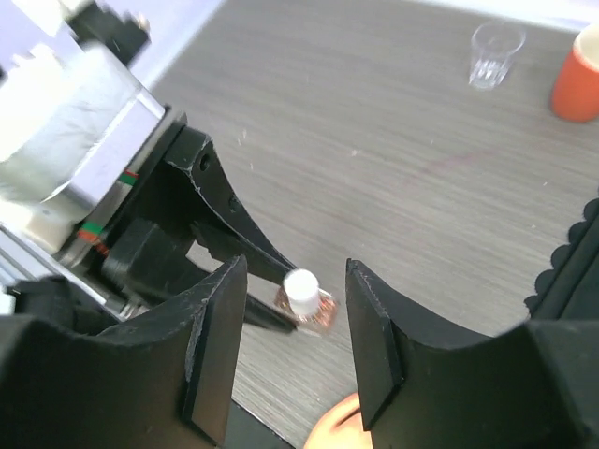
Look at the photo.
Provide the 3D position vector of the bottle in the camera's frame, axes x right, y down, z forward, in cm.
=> 0.2, 3.8, 17.4
